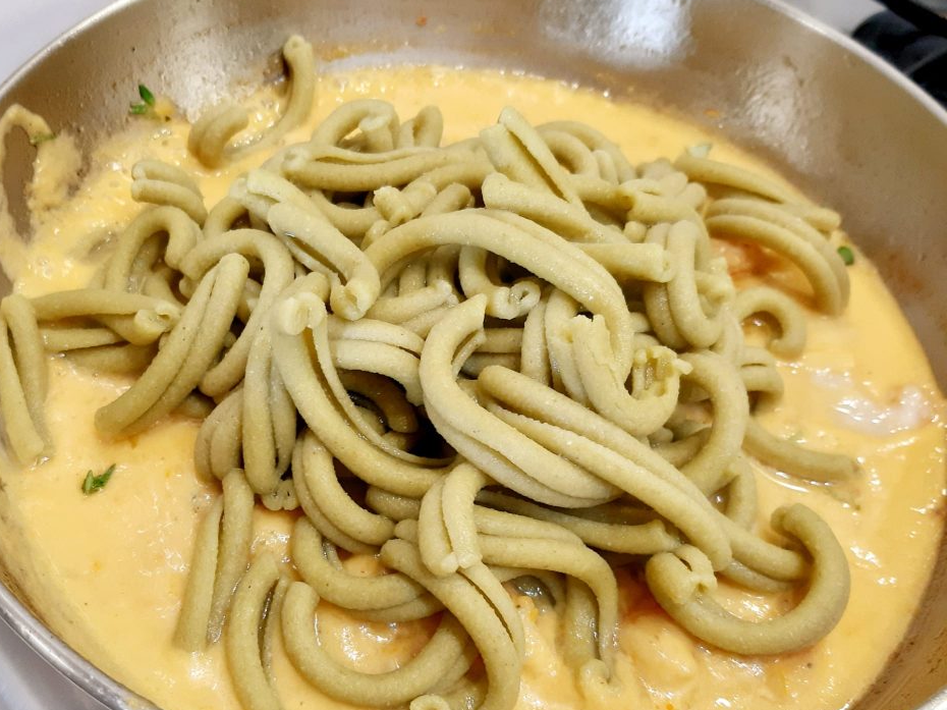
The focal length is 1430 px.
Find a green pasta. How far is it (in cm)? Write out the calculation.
Pixel: (454, 405)
Endpoints: (3, 330), (854, 468)
Size in pixels = sqrt((854 - 3)**2 + (468 - 330)**2) = 862 px
Real size ~ 20.0 cm
Distance from the camera = focal length * real size / size in pixels = 1430 * 20.0 / 862 = 33.2 cm
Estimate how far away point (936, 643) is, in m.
0.332
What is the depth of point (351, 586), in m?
0.320
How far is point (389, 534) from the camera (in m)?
0.326
